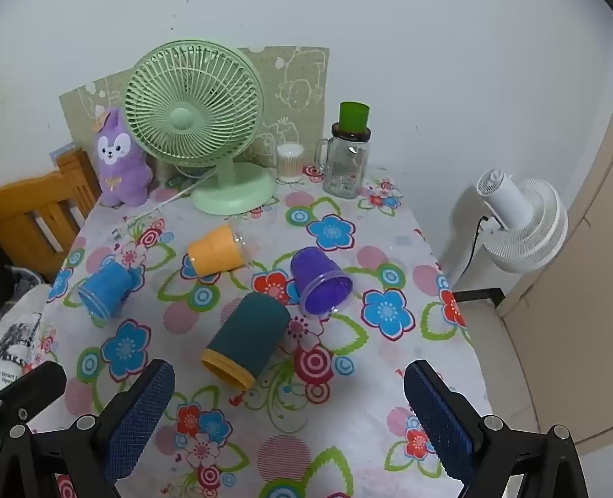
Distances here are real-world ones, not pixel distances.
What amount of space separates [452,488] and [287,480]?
20.2 cm

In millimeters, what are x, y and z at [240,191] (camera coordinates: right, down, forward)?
(-125, -114, 530)

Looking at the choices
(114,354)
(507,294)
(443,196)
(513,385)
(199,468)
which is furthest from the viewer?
(507,294)

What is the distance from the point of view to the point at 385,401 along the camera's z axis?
0.29 meters

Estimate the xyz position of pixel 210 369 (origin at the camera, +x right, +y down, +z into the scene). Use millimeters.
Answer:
(-113, 141, 297)

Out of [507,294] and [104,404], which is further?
[507,294]

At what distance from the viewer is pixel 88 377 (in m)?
0.27

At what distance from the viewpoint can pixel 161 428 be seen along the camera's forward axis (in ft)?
0.81

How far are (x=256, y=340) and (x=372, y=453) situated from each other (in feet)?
0.61

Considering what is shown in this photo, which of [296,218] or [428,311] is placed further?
[296,218]

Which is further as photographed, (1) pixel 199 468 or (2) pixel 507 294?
(2) pixel 507 294

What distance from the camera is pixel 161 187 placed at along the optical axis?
1.907 feet

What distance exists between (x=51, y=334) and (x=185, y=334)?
263mm

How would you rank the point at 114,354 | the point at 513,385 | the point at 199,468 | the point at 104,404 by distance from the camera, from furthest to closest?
the point at 513,385 → the point at 114,354 → the point at 104,404 → the point at 199,468

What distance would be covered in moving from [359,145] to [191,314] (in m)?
0.40

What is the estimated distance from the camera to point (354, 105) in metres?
0.45

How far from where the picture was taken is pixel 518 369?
103.9 cm

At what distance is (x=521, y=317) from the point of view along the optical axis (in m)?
1.07

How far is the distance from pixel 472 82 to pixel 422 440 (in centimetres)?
73.6

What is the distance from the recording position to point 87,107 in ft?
1.42

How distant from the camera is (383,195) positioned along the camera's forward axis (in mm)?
584

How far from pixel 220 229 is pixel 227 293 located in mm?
93

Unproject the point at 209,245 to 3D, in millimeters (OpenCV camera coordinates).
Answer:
(-135, -6, 378)
